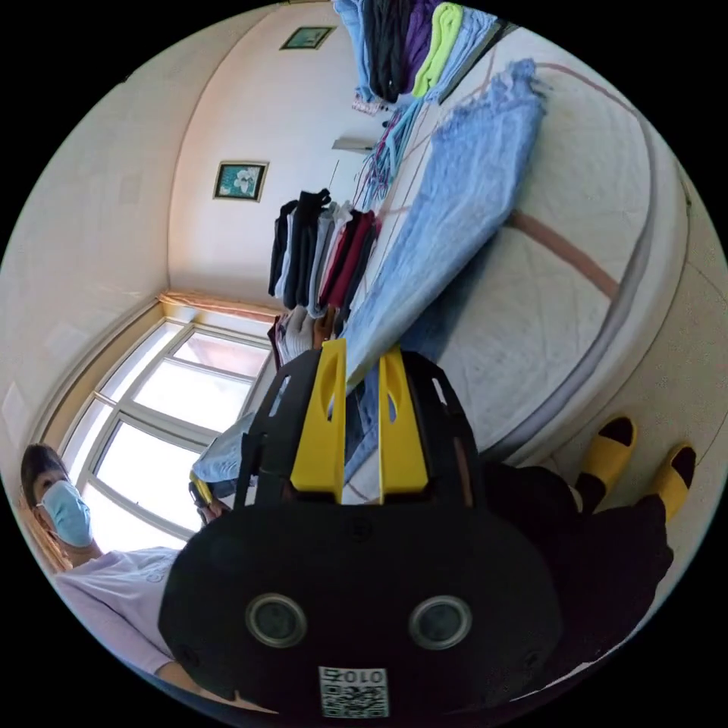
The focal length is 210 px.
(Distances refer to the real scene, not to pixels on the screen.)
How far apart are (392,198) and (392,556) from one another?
0.742 m

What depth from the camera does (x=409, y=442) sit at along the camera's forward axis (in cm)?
7.2

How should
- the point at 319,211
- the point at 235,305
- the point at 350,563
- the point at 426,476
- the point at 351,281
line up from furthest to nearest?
1. the point at 235,305
2. the point at 351,281
3. the point at 319,211
4. the point at 426,476
5. the point at 350,563

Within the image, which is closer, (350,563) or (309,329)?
(350,563)

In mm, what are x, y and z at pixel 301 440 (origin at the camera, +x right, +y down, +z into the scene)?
(-23, 24, 71)

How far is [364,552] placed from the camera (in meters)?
0.040

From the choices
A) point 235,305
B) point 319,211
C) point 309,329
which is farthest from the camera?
point 235,305

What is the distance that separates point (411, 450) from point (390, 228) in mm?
522

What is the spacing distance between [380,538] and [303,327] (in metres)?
0.921

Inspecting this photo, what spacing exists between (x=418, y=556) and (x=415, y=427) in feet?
0.148

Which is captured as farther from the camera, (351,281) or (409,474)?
(351,281)

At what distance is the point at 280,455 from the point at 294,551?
33 mm

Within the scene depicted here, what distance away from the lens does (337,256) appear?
2.019ft

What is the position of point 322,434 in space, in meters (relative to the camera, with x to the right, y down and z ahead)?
(-0.016, 0.022, 0.074)

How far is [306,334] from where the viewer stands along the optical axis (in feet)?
2.841

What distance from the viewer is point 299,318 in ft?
3.126

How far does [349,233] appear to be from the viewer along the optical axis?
1.843 ft

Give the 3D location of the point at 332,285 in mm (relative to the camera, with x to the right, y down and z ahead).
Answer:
(-115, -304, 699)

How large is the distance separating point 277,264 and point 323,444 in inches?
29.22

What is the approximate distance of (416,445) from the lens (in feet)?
0.233

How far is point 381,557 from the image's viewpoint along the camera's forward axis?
39mm

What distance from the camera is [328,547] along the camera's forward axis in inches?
1.61
